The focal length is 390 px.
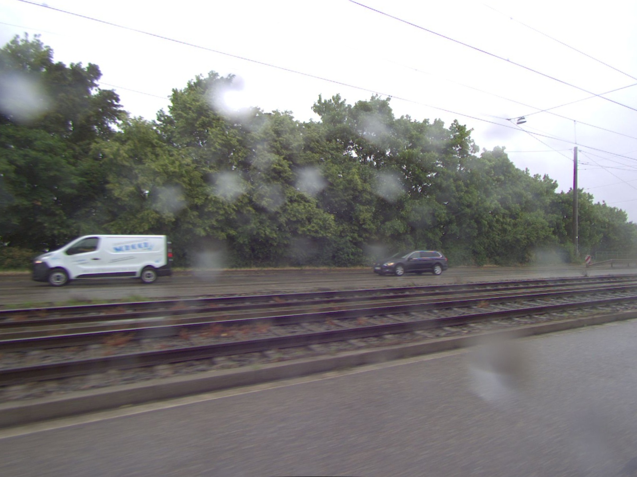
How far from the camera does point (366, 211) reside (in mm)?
28585

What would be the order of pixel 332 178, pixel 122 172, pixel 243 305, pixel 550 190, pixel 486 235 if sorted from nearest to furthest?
pixel 243 305
pixel 122 172
pixel 332 178
pixel 486 235
pixel 550 190

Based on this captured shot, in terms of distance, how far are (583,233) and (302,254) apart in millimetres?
39501

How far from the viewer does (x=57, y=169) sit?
19.9m

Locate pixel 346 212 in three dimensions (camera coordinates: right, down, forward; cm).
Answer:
(211, -190, 2961)

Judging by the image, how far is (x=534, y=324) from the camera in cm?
679

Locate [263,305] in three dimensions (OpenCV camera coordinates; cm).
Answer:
(-106, 125, 761)

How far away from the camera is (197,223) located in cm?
2276

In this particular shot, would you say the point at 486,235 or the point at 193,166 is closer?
the point at 193,166

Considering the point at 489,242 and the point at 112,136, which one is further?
the point at 489,242

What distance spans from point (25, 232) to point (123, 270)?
32.9 feet

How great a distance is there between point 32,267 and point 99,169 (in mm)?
6023

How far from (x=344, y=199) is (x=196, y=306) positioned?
21.7m

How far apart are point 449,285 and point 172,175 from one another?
16252 millimetres

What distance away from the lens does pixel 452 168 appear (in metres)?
31.7

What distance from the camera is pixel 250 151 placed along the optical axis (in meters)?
26.5

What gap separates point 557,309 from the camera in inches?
322

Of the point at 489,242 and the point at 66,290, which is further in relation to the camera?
the point at 489,242

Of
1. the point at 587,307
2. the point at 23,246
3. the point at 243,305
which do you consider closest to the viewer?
the point at 243,305

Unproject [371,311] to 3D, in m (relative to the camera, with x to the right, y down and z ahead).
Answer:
(1.07, 1.43, 7.97)

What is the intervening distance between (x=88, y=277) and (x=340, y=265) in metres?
13.7

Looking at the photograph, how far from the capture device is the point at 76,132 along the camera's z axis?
968 inches

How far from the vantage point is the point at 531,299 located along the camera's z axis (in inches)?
403
